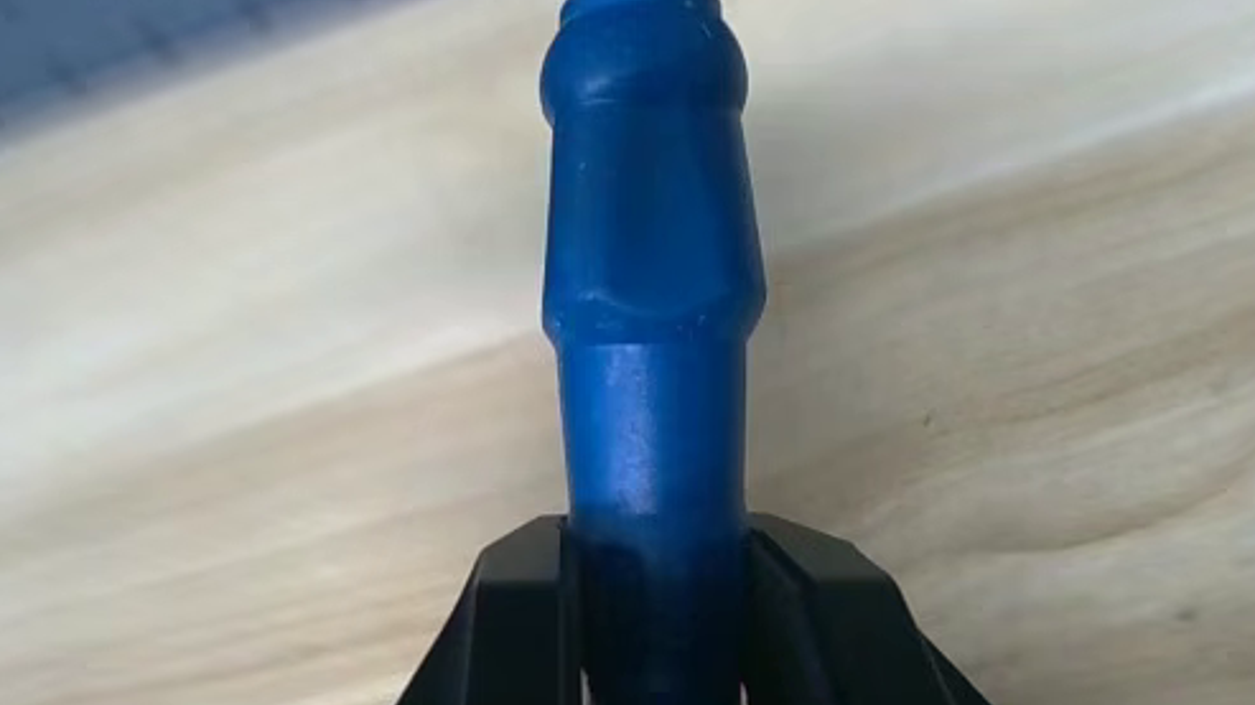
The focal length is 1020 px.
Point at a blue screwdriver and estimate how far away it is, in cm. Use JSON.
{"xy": [645, 472], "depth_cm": 9.1}
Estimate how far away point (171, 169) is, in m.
0.254
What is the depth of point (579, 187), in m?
0.092
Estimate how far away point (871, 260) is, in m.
0.195
